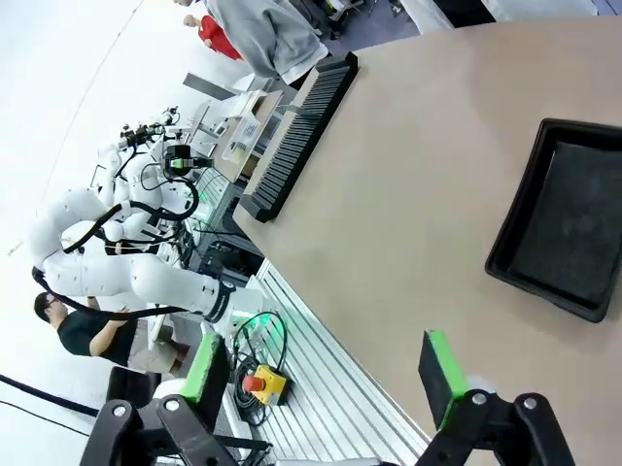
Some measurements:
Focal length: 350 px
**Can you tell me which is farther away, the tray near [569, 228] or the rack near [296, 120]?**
In this photo, of the tray near [569, 228] and the rack near [296, 120], the more distant one is the rack.

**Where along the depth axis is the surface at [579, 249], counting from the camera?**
From the look of it, the surface at [579, 249] is 0.257 meters from the camera.

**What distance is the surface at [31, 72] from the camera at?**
The photo places the surface at [31, 72] at a depth of 3.344 meters.

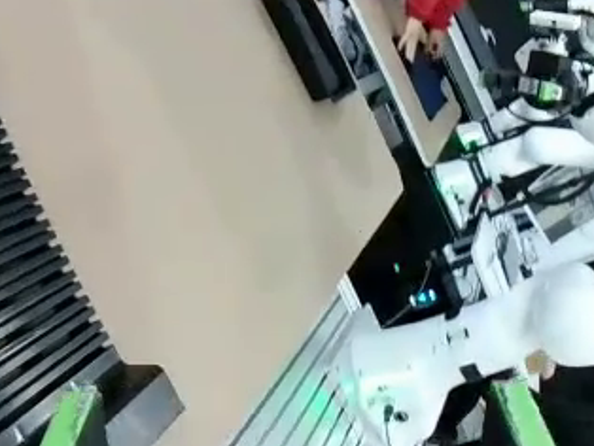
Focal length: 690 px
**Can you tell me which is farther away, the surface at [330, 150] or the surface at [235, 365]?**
In this photo, of the surface at [330, 150] and the surface at [235, 365], the more distant one is the surface at [330, 150].

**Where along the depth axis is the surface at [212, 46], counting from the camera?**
From the look of it, the surface at [212, 46] is 0.690 meters from the camera.

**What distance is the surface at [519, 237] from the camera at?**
The photo places the surface at [519, 237] at a depth of 2.736 meters.

